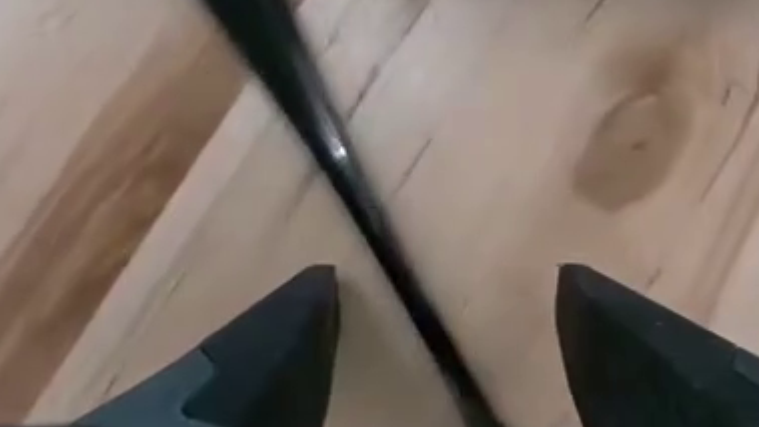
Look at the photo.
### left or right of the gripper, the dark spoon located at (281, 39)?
For alignment with the dark spoon located at (281, 39), the direction of travel is left.

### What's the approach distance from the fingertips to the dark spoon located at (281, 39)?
Only counting the approach direction, the dark spoon located at (281, 39) is forward of the fingertip plane by 8 millimeters.

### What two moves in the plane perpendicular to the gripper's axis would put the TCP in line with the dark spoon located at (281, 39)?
The alignment correction needed for the dark spoon located at (281, 39) in gripper coordinates is 28 millimeters to the left and 42 millimeters up.

